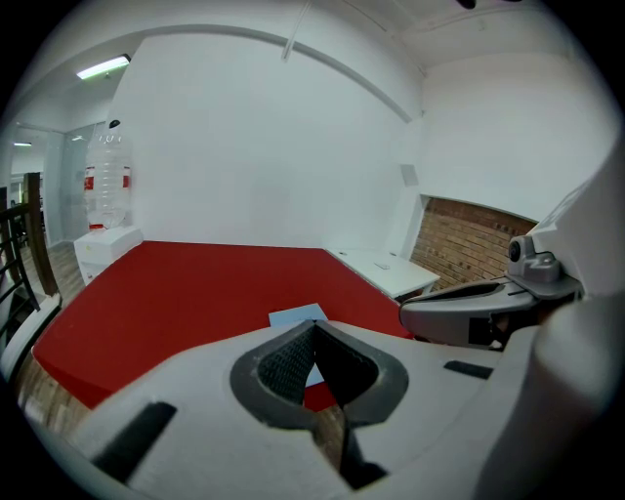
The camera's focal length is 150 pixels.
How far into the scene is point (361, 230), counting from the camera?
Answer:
123.4 centimeters
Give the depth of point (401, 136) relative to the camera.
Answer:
108.4 centimeters
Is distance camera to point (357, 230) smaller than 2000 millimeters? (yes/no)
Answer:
yes
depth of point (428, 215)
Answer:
130.8 centimeters
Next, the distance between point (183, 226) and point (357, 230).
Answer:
123.3 centimeters
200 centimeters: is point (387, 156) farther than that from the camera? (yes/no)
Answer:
no
